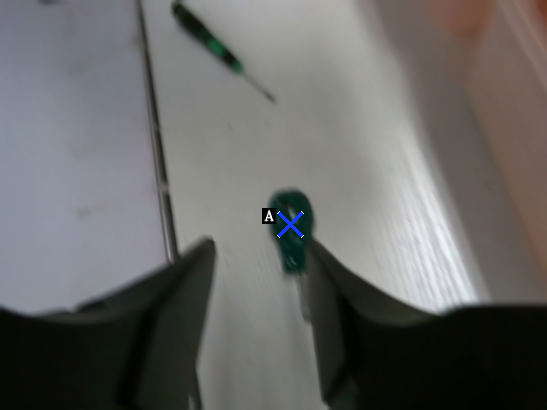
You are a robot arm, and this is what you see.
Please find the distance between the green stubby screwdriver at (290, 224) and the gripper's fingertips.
9.0 centimetres
